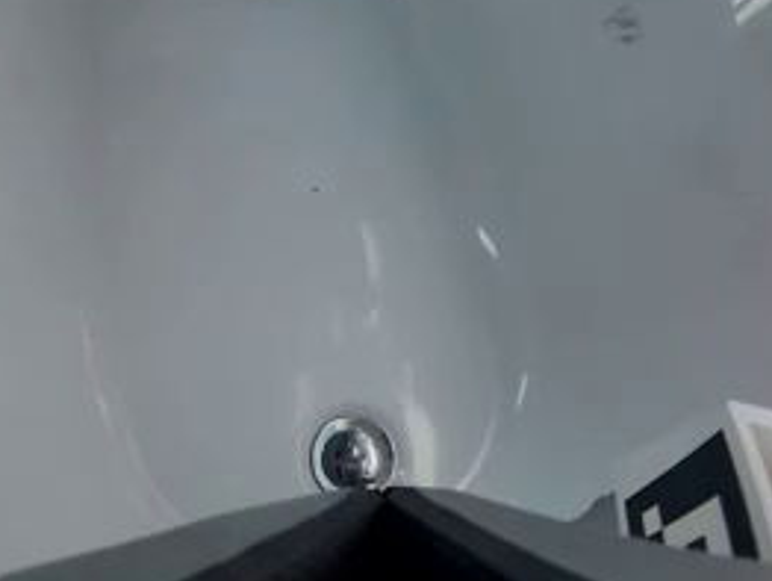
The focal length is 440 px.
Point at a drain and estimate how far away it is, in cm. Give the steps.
Position in the image: (352, 452)
Opposite edges: (310, 452), (393, 452)
Size in pixels = 393 − 310 = 83 px
True size ≈ 6.5 cm
Depth = focal length × true size / size in pixels = 440 × 6.5 / 83 = 34.5 cm
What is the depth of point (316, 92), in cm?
44.4
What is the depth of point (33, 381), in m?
0.254
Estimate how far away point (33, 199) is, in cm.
29.4
